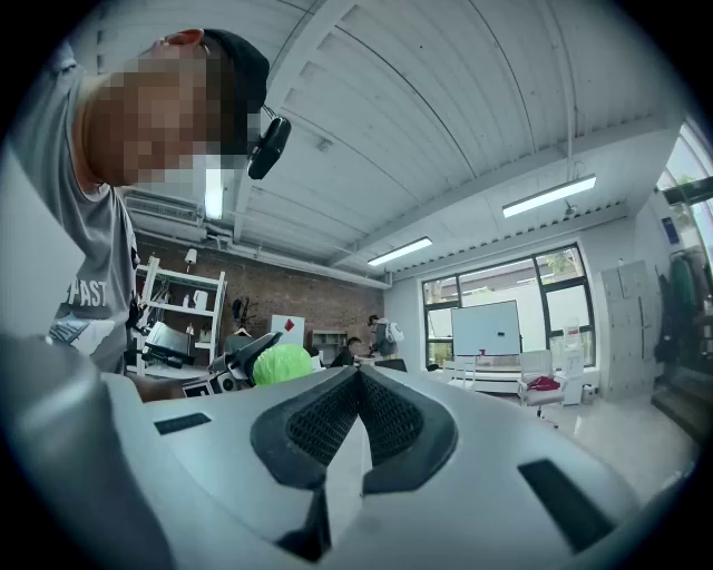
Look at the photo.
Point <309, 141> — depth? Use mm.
1175

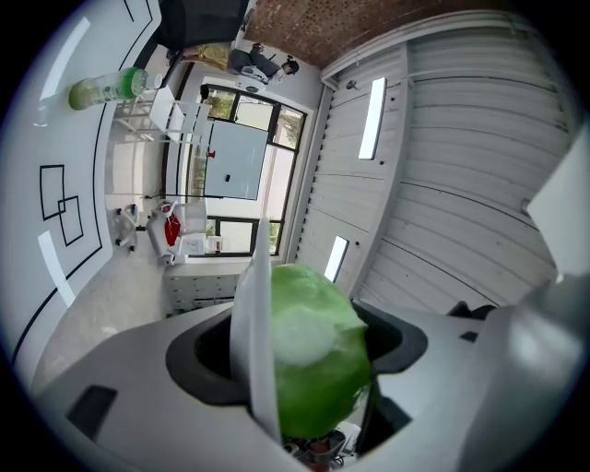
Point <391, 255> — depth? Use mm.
1440

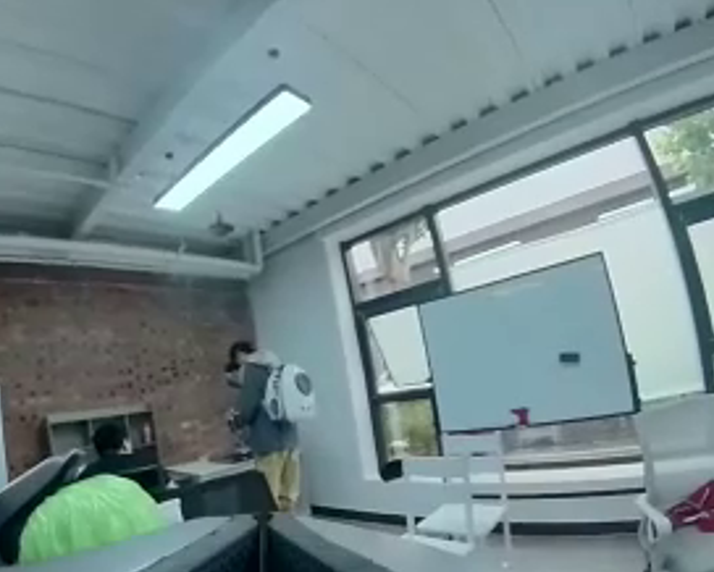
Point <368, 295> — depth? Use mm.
3719

